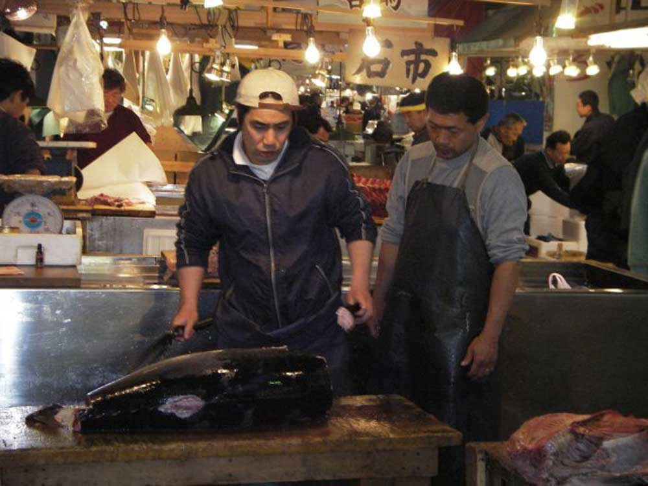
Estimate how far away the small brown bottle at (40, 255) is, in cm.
558.6
